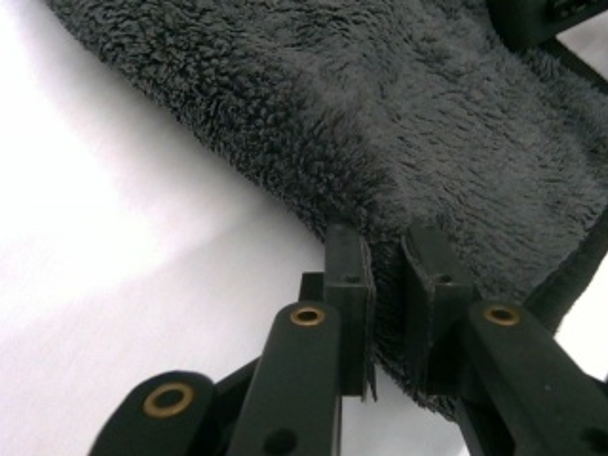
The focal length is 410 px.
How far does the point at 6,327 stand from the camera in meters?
0.106

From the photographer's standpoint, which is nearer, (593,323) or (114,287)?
(114,287)

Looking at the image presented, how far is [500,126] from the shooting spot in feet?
0.510

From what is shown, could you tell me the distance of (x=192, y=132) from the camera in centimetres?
12.9

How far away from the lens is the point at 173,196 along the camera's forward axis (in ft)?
0.416

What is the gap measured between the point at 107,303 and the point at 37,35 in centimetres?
9.0

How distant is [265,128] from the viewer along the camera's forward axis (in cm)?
11.2

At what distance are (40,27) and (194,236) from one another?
3.36 inches

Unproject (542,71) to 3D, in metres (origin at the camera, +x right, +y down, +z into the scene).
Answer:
(0.105, -0.069, 0.172)

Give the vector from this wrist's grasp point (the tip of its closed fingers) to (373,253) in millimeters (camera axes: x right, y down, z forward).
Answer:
(-2, -1, -12)

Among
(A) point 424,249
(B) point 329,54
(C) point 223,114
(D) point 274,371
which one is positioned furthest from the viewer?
(B) point 329,54

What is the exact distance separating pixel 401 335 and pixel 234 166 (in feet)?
0.228

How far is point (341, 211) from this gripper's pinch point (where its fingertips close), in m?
0.016

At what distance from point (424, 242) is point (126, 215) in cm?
8.4

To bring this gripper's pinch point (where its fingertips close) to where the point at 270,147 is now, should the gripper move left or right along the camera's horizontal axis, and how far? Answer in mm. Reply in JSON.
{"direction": "left", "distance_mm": 28}

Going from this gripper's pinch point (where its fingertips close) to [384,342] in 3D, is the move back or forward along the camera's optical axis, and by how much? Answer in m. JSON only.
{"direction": "back", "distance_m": 0.018}

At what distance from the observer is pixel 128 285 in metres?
0.115

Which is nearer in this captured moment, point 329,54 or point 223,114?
point 223,114

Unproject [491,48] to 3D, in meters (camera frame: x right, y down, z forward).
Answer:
(0.079, -0.076, 0.168)

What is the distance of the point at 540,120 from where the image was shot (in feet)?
0.532

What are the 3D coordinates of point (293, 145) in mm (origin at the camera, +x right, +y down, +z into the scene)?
(-3, -22, 112)

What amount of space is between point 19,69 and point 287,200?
0.301 ft

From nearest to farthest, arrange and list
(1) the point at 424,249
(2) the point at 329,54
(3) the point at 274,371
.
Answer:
1. (3) the point at 274,371
2. (1) the point at 424,249
3. (2) the point at 329,54

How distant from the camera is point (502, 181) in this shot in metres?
0.139

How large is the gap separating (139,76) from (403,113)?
8.4 centimetres

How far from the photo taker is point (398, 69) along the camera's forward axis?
152 mm

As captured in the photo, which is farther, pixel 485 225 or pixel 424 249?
pixel 485 225
